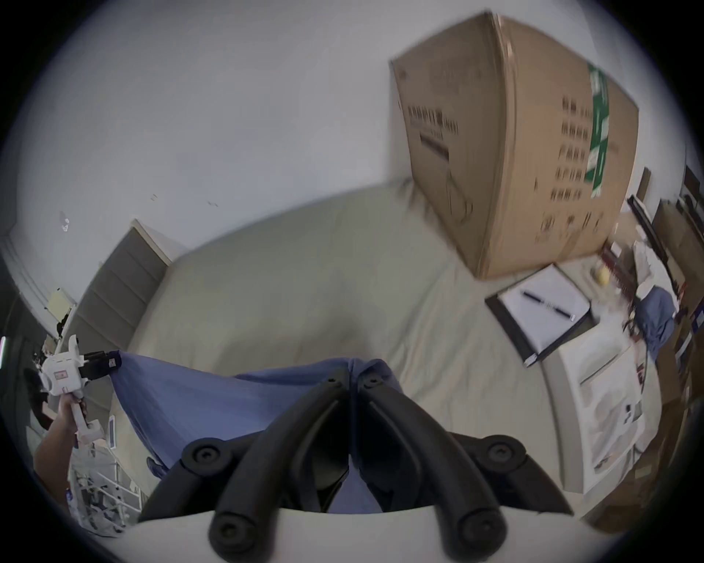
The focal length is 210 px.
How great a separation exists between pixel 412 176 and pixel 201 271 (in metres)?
1.02

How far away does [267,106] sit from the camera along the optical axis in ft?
1.83

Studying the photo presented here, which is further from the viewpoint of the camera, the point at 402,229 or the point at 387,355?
the point at 402,229

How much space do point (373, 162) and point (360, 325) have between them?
685mm

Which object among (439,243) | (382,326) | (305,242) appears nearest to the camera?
(382,326)

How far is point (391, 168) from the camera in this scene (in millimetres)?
793

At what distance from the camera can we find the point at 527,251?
0.35m

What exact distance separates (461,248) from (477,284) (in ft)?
0.37

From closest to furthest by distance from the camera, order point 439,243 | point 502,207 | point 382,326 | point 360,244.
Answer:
point 502,207
point 382,326
point 439,243
point 360,244

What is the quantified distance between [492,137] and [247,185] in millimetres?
924

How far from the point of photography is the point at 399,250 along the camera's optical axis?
0.54 metres

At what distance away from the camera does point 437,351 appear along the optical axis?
1.134 feet

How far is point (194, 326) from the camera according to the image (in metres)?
0.55

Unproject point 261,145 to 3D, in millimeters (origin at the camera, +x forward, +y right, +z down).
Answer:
(677, -364, -551)

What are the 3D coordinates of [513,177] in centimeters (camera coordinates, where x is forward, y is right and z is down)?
(23.3, 25.2, -16.2)

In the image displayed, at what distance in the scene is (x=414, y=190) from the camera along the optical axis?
72.7 centimetres

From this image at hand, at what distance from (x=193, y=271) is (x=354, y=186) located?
84.3 centimetres

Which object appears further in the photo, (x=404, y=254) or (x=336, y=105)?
(x=336, y=105)

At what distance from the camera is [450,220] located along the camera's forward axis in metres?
0.52

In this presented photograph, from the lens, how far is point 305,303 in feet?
1.62

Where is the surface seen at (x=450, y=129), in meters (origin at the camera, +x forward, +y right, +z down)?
(0.340, 0.215, -0.331)

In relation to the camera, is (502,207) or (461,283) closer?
(502,207)

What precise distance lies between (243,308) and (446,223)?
634 millimetres
